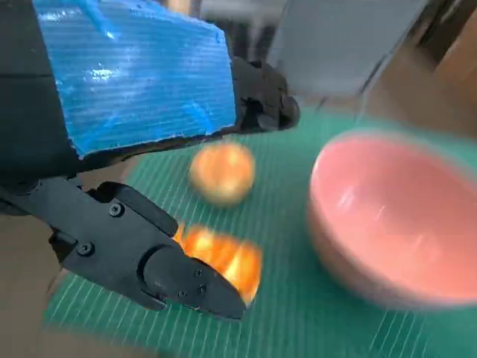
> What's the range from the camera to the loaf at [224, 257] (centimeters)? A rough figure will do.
26 cm
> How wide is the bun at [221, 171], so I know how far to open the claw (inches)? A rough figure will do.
3 in
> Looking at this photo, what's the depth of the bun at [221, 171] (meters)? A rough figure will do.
0.33 m
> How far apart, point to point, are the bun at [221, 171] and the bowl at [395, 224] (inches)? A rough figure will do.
9 in
